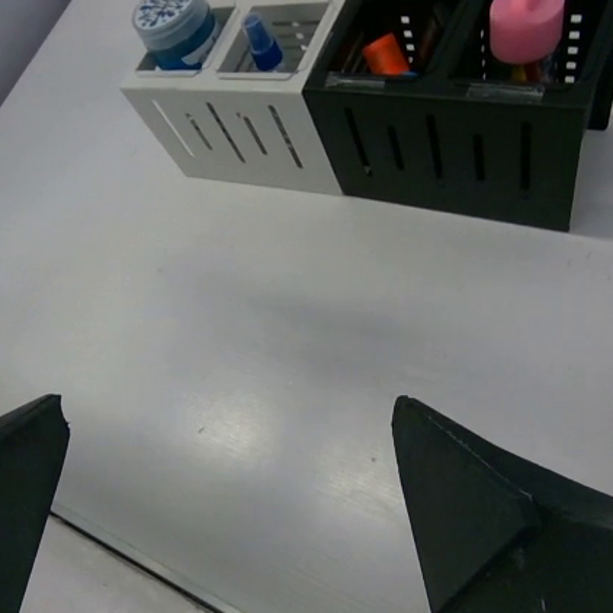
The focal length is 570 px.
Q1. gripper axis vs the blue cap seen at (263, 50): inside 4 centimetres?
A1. No

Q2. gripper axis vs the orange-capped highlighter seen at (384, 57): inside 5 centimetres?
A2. No

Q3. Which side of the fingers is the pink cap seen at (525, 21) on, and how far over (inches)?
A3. Right by 6.7 inches

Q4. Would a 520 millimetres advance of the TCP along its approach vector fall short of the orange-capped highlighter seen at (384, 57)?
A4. No

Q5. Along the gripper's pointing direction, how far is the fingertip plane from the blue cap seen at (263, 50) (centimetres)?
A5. 38.0 centimetres

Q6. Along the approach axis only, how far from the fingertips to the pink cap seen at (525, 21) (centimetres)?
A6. 28.4 centimetres

